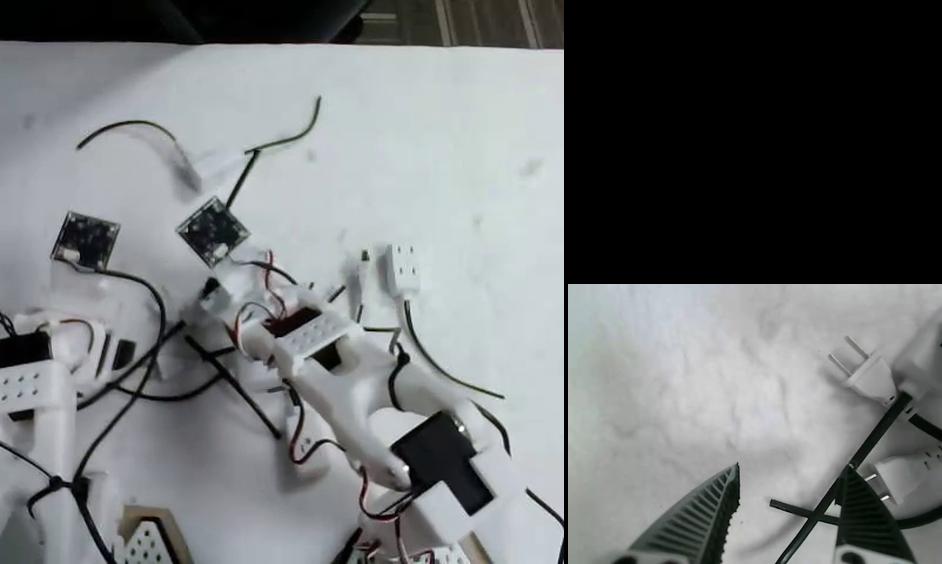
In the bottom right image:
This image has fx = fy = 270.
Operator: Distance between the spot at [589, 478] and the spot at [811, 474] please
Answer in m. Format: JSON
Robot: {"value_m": 0.128}
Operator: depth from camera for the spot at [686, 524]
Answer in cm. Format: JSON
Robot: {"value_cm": 9.0}
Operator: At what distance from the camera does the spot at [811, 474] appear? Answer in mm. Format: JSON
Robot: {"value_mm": 137}
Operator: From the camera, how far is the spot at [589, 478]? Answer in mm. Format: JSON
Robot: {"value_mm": 156}
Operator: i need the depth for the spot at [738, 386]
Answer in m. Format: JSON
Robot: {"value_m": 0.139}
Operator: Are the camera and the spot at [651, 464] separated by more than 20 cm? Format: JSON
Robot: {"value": false}
